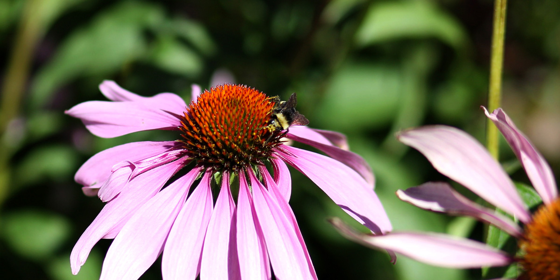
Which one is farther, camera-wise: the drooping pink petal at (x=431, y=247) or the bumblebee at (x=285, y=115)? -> I'd go with the bumblebee.
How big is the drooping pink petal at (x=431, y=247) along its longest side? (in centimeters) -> Probably 4.4 centimeters.
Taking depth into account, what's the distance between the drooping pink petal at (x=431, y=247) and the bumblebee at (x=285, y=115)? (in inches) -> Best guess: 3.5 inches.
